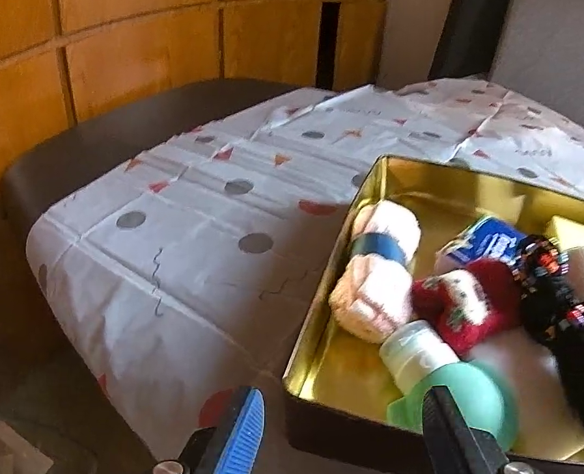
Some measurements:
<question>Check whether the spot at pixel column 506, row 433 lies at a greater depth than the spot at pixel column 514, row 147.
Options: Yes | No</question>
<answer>No</answer>
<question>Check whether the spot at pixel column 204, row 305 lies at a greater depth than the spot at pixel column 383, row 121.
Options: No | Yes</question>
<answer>No</answer>
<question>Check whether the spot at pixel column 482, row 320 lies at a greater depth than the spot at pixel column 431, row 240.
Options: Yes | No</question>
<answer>No</answer>
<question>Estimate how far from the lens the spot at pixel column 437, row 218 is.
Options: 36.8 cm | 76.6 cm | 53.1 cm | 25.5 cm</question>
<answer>36.8 cm</answer>
